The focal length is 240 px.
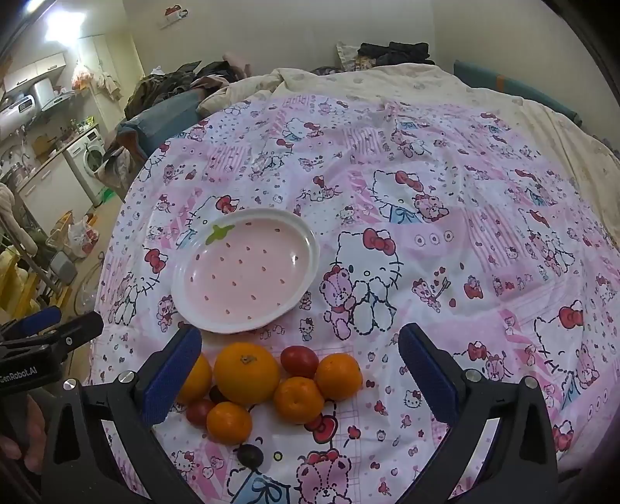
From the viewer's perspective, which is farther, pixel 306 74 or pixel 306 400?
pixel 306 74

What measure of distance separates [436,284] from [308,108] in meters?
0.620

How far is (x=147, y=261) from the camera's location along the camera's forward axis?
0.309 meters

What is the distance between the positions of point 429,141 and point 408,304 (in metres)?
0.401

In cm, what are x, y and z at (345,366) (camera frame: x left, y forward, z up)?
(-3.7, 18.4, -9.1)

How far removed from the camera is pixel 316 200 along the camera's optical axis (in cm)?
37.5

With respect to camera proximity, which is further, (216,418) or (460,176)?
(460,176)

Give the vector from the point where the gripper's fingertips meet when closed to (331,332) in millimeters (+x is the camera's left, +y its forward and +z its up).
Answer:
(-30, 106, -39)

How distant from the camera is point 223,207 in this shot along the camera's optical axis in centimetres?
40.2

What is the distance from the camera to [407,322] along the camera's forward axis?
22.0cm

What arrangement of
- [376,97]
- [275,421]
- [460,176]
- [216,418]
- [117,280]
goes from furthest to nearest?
[376,97]
[117,280]
[460,176]
[275,421]
[216,418]

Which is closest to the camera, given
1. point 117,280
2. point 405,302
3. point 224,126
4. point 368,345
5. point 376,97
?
point 368,345

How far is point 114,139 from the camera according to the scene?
27.79 inches

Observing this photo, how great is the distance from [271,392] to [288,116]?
0.643m

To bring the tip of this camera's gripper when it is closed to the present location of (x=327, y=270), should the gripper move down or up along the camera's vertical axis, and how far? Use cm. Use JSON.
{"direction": "up", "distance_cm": 2.2}

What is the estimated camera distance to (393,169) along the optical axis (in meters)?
0.387

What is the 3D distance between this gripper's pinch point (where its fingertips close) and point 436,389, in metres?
0.080

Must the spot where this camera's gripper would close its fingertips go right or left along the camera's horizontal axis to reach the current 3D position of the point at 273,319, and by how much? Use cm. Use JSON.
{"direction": "left", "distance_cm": 2.8}

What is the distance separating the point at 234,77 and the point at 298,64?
43.1 cm

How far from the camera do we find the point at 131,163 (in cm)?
63.6

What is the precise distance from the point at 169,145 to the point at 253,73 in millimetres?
1009

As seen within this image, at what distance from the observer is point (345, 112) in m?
0.614

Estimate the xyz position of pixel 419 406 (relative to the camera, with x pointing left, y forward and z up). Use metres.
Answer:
(-0.105, 0.163, -0.132)

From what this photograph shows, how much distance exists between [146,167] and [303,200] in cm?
38.2

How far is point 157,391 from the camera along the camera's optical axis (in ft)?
0.208

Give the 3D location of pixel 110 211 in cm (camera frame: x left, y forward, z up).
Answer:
(175.3, 166.2, 43.3)

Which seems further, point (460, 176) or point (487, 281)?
point (460, 176)
